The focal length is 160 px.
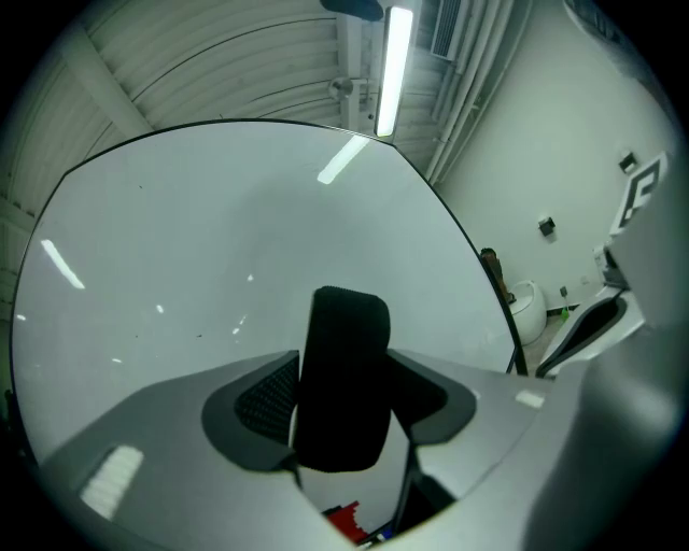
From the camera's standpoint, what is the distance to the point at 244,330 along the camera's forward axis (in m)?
0.133

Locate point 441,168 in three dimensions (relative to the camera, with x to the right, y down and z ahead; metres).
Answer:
(1.248, -1.364, 1.689)

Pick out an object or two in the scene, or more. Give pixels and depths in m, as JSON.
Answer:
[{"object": "whiteboard", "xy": [194, 258], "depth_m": 0.134}, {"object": "eraser", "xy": [342, 377], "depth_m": 0.094}]

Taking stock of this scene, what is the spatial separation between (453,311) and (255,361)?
0.305 meters

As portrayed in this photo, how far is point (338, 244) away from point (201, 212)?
0.595ft

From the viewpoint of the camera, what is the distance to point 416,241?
0.292 metres

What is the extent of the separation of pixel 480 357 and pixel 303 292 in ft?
1.140

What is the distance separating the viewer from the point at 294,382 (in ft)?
0.308

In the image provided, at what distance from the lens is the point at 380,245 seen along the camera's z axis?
24.8 cm

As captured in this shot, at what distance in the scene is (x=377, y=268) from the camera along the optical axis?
22.6 centimetres

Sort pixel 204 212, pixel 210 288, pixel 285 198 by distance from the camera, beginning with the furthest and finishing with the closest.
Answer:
1. pixel 285 198
2. pixel 204 212
3. pixel 210 288

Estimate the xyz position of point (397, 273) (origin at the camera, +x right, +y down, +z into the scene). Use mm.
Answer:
(80, -1, 238)

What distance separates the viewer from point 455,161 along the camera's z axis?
1.648 metres

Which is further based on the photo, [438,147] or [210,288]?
[438,147]

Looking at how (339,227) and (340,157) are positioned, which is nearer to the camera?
(339,227)

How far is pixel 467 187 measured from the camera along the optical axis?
1.677 meters

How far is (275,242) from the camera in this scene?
0.180 metres

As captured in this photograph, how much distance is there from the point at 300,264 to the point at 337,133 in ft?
1.378
